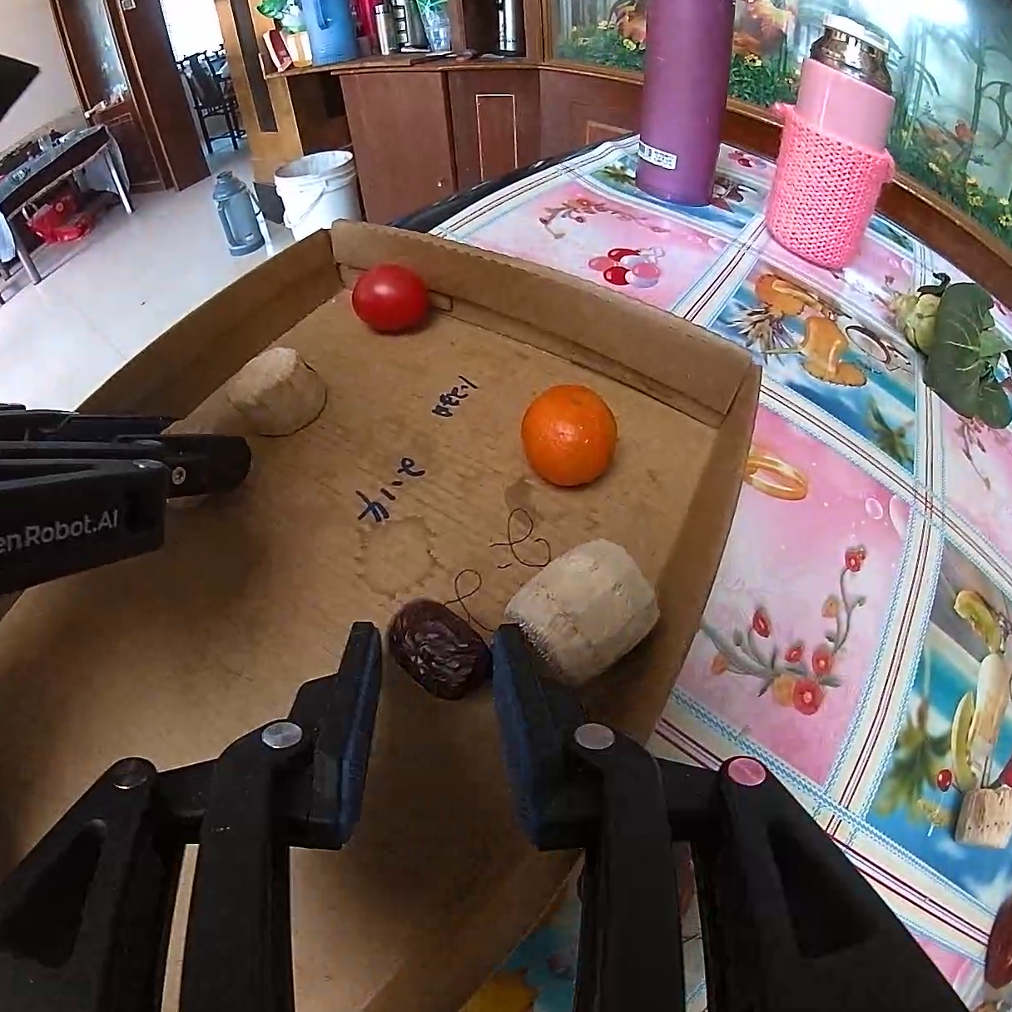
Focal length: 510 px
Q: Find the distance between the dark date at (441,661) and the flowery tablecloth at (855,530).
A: The distance is about 163 millimetres.
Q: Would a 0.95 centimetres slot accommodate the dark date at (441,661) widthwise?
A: No.
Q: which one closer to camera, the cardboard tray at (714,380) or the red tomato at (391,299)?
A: The cardboard tray is closer.
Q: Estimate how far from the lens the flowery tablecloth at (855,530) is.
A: Close to 144 millimetres.
